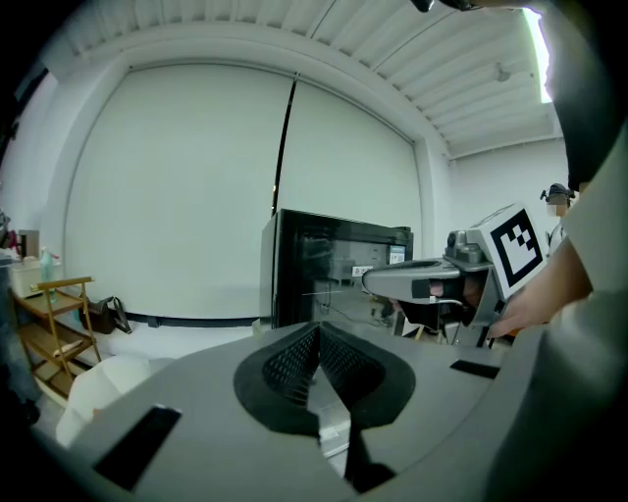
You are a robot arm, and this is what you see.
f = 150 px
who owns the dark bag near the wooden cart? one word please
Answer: unknown
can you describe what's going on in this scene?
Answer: a gripper with dark textured fingers is in the foreground, facing a black appliance with a glossy front. someone on the right is holding another gripper device near it. behind are big pale blinds, and there's a small wooden shelf cart over on the left.
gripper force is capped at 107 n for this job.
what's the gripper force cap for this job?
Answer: 107 n
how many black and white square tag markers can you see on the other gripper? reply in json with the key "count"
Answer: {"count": 1}
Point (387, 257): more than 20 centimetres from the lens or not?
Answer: yes
